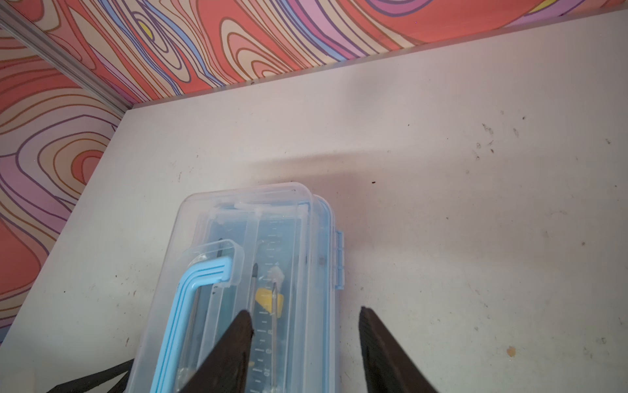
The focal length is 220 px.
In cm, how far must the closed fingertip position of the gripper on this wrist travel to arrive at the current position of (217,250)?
12.2

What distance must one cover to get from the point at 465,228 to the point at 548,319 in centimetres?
9.1

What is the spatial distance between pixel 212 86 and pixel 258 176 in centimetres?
32.5

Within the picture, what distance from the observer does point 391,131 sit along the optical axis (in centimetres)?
31.7

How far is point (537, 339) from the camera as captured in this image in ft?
0.622

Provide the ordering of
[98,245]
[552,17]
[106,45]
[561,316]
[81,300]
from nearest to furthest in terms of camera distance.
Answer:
[561,316] → [552,17] → [81,300] → [98,245] → [106,45]

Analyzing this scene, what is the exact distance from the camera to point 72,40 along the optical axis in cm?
50.9

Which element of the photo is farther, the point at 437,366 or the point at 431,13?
the point at 431,13

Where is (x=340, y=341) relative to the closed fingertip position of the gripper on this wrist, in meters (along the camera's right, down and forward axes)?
(0.044, 0.096, 0.142)

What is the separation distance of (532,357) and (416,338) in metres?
0.088

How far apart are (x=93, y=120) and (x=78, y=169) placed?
0.134 metres

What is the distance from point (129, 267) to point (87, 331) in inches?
4.25

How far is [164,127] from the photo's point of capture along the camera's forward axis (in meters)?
0.527

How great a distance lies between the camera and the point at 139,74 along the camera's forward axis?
558 mm

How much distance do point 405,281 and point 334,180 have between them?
0.489 feet

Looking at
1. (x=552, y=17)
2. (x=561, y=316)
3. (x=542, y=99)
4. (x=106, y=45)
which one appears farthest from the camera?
(x=106, y=45)

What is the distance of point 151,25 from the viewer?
0.445 metres

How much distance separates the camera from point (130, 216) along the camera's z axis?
1.442 feet

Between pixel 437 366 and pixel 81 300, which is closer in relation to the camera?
pixel 437 366

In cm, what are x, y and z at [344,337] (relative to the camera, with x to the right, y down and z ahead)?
(4.7, 14.3, 23.7)

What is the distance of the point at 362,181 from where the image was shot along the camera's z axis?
301 millimetres

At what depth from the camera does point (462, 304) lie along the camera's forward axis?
0.705 ft

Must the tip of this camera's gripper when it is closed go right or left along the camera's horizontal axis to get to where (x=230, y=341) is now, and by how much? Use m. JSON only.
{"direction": "left", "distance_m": 0.023}

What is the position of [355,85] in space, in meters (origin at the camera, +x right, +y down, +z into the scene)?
(0.092, -0.178, 0.376)

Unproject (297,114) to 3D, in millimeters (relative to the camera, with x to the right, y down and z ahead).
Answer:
(-7, -137, 395)

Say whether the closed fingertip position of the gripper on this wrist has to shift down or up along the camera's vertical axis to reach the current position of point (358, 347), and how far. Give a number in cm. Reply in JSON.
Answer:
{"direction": "down", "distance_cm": 9.8}

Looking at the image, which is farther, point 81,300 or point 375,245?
point 81,300
